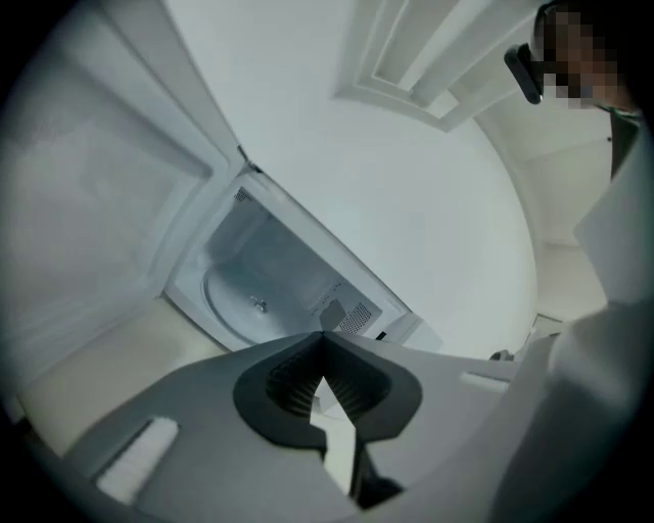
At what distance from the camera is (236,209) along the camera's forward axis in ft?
0.70

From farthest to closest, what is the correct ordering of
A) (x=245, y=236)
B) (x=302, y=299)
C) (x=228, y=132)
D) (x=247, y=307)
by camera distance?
(x=302, y=299) → (x=245, y=236) → (x=247, y=307) → (x=228, y=132)

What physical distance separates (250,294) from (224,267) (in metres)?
0.10

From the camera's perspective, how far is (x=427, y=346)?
0.21 meters

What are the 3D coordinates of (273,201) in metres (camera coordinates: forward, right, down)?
(0.185, -0.068, -0.075)

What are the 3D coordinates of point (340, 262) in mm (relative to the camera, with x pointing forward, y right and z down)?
(209, 20, 3)

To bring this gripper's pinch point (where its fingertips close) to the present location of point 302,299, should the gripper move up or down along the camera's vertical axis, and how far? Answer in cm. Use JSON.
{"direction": "down", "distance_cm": 7.2}

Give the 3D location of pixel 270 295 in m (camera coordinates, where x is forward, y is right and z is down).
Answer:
(0.410, -0.156, 0.100)

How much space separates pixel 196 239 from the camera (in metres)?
0.17

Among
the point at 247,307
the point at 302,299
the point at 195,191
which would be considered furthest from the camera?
the point at 302,299

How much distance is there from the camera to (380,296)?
0.735 feet

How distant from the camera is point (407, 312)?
23.4 centimetres

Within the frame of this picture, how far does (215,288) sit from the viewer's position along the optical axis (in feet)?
0.83

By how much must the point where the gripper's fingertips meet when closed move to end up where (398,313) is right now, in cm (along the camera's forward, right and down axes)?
(12.3, 11.0, 3.4)

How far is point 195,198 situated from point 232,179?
51mm

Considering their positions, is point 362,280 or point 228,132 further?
point 362,280

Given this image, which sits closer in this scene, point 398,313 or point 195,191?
point 195,191

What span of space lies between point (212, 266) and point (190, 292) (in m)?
0.11

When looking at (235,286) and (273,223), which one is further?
(273,223)

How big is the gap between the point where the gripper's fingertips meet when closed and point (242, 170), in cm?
20.5

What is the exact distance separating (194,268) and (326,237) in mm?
216

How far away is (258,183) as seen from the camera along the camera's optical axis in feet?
0.59

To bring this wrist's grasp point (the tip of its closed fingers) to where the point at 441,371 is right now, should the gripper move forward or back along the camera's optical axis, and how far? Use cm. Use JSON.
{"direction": "back", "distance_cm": 5.7}

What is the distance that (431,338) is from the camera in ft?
0.70

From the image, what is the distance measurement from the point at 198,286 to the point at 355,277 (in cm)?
25.1

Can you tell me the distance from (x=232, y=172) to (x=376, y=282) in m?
0.24

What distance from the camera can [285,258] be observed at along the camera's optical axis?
1.486 ft
